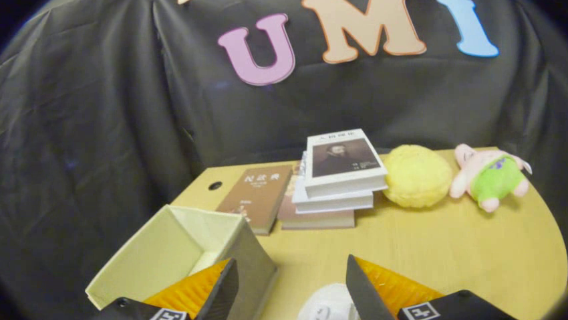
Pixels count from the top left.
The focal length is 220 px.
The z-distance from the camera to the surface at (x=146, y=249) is 0.311 m.
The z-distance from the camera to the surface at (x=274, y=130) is 0.917 m.
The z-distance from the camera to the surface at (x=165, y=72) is 0.872 m.
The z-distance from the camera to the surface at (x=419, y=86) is 0.598 m.
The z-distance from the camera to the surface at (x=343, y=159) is 0.487 m.
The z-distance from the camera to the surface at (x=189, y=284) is 0.095 m.
